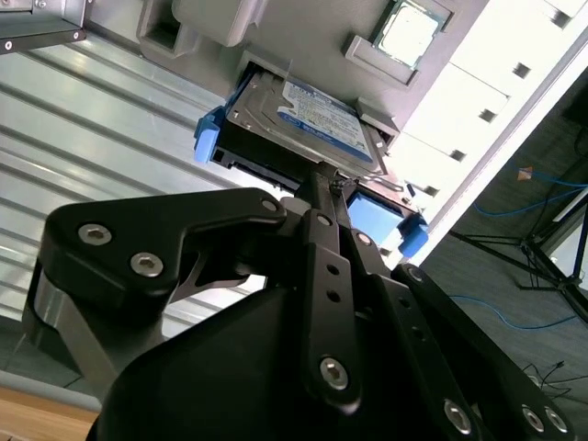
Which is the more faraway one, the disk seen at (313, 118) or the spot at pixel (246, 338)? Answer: The disk seen at (313, 118).
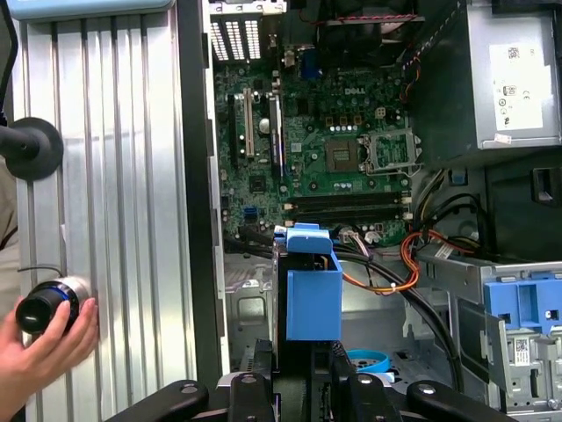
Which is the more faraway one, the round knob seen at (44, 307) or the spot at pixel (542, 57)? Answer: The round knob seen at (44, 307).
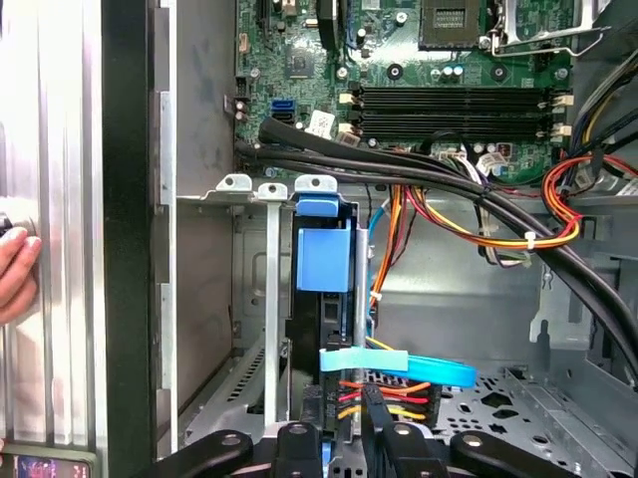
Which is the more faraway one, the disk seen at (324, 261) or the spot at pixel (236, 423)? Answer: The spot at pixel (236, 423).
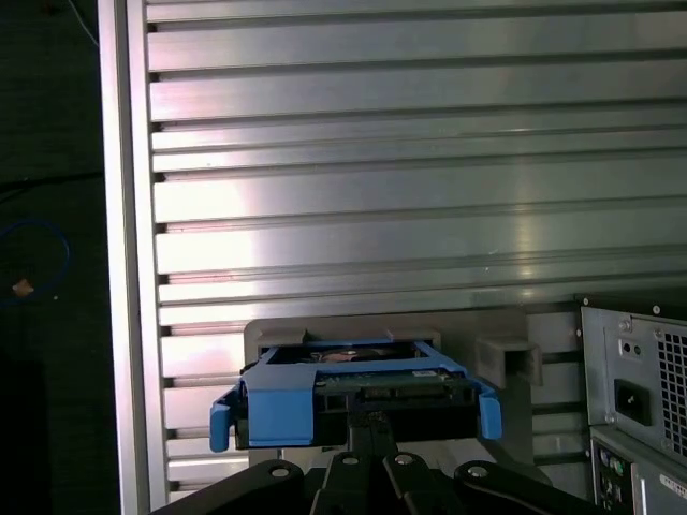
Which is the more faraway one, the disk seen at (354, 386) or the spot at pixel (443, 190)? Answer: The spot at pixel (443, 190).
